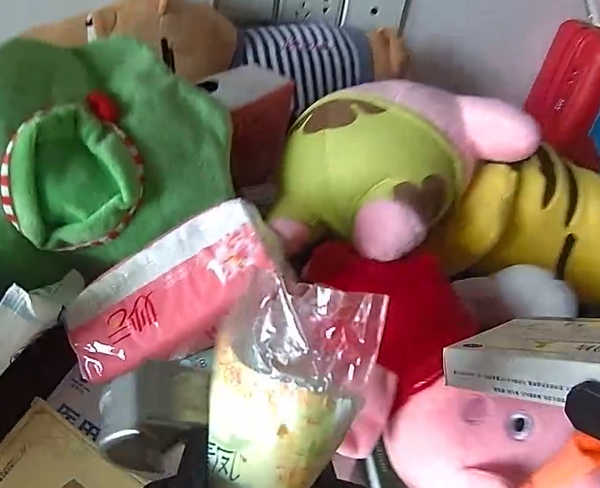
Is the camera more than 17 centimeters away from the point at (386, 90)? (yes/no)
yes
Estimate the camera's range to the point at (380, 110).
29.3 centimeters
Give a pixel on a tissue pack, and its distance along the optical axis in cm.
(279, 422), 8.3 centimeters
